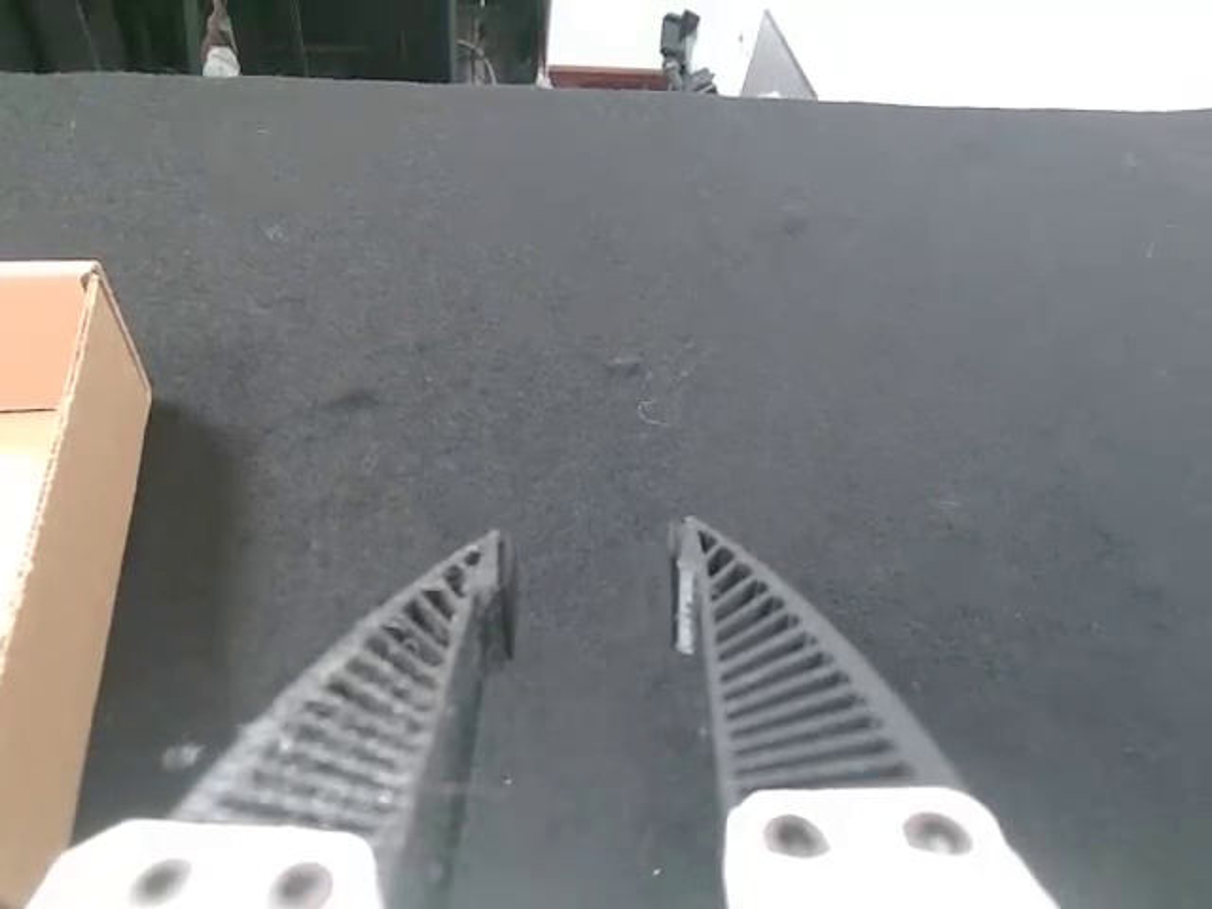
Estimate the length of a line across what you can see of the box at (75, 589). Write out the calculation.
True size ≈ 12.8 cm
Edge pixels: (75, 262), (75, 819)
Apparent size = 819 - 262 = 557 px
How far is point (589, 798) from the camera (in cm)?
19.5
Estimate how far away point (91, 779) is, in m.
0.19
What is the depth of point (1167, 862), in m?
0.20
